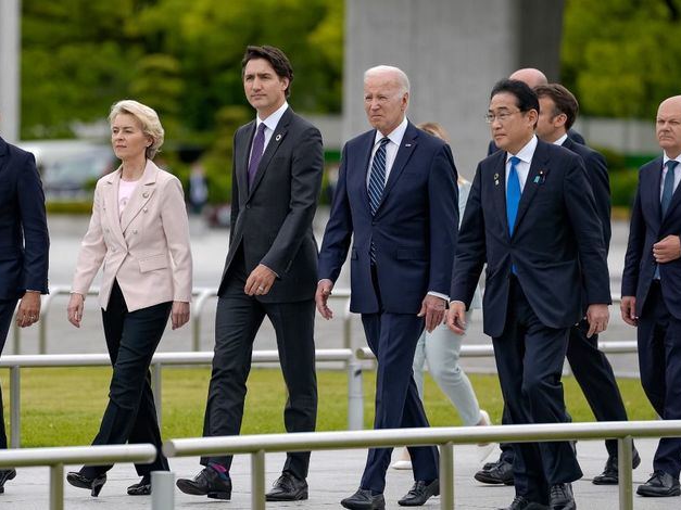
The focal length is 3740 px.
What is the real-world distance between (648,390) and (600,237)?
3.23m

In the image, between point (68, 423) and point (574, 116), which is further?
point (68, 423)

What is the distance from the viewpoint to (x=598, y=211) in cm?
1925

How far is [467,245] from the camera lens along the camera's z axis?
1735 centimetres

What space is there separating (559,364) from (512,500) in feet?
4.58

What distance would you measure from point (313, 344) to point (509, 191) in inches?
73.7

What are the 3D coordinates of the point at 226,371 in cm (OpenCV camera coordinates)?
(-54, 56, 1783)

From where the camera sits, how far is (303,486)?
58.3 feet

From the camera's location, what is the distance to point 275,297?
710 inches

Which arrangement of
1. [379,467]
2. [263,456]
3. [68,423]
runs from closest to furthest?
[263,456]
[379,467]
[68,423]

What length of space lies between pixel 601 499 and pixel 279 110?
2.46 metres

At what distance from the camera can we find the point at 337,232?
18.0 meters

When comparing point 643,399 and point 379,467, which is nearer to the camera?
point 379,467

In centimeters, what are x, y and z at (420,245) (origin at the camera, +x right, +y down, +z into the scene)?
(38, -4, 1766)

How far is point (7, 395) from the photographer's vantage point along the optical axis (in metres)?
28.5

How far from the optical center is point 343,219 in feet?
59.3

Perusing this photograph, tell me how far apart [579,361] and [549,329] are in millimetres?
2606

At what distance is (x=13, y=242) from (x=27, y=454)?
250 inches

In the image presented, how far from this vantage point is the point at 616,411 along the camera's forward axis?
19269 millimetres

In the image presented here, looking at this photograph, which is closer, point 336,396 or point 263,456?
point 263,456

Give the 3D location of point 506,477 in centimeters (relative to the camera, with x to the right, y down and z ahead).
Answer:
(87, 116, 1947)

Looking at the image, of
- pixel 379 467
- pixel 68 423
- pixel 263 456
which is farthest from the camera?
pixel 68 423

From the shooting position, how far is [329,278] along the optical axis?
17.7 meters
